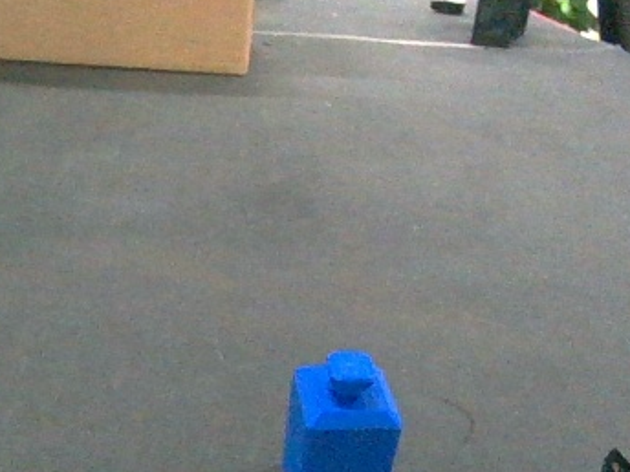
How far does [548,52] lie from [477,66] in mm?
254

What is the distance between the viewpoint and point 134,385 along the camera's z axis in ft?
1.465

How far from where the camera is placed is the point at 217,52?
3.747ft

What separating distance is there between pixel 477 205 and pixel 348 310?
0.273 m

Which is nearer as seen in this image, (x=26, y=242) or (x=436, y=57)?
(x=26, y=242)

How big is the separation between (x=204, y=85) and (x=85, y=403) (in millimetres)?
751

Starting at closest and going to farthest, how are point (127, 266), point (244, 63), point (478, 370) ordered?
1. point (478, 370)
2. point (127, 266)
3. point (244, 63)

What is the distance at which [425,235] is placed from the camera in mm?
700

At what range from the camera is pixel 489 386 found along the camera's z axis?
0.490m

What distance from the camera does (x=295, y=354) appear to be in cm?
49.6

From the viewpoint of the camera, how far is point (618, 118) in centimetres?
114.2

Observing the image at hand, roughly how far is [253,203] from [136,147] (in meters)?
0.194

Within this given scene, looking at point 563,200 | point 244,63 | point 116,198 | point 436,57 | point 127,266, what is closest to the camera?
point 127,266

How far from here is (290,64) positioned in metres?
1.263

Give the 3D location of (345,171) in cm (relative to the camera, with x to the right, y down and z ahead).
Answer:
(3.1, -7.0, 83.4)

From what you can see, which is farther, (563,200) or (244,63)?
(244,63)

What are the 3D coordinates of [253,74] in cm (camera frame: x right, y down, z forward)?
(-9.9, -25.3, 118.8)

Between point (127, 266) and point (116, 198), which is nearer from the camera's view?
point (127, 266)

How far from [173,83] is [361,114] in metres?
0.284

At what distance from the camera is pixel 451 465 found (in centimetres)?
41.4

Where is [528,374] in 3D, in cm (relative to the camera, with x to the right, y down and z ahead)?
(14.1, 9.4, 50.9)

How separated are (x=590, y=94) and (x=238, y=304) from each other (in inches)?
35.57

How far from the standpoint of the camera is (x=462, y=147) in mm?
951
